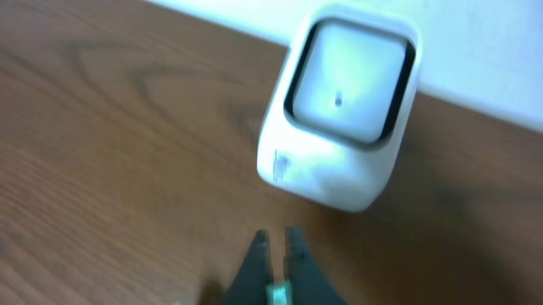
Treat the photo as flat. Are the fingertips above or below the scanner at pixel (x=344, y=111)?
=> below
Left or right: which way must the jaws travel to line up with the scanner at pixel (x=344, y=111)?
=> right
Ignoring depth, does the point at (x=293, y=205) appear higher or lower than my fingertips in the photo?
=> higher
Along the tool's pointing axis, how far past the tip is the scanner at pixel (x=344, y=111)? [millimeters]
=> 97
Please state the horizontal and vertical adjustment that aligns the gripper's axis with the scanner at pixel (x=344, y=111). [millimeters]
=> 47 to the right, 22 up
